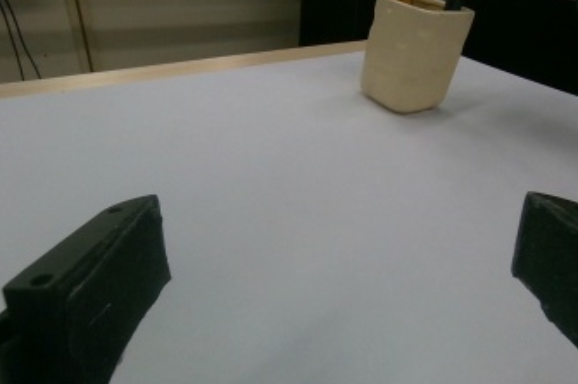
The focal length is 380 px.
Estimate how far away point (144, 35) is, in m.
1.40
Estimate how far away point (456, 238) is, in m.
0.26
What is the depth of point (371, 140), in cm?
35.6
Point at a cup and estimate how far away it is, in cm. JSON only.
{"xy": [416, 35], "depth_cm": 36.2}
